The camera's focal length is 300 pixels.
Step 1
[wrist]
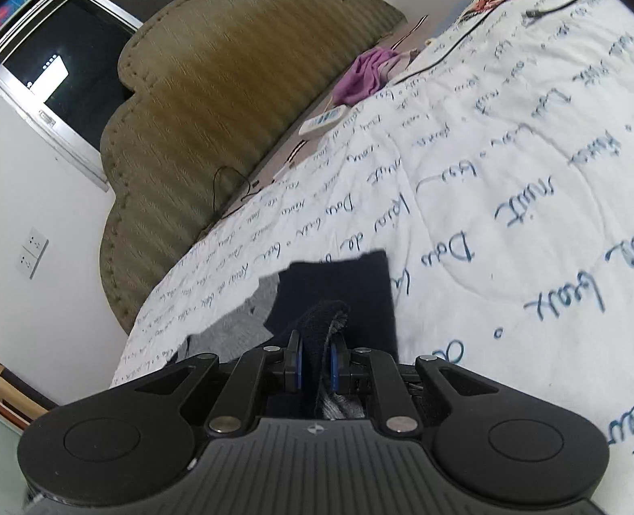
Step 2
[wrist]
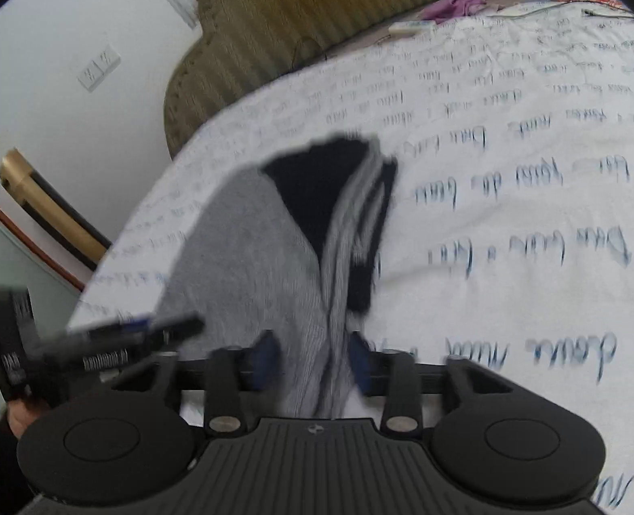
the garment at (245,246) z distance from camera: 0.235 m
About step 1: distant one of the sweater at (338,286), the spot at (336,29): The spot at (336,29)
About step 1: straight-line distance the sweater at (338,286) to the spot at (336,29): 1.425 m
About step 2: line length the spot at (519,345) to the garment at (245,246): 0.201 m
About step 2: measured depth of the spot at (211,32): 0.810 m
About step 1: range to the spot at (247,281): 0.350 m
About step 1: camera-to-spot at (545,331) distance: 0.093 m
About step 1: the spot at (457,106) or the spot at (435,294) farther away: The spot at (457,106)
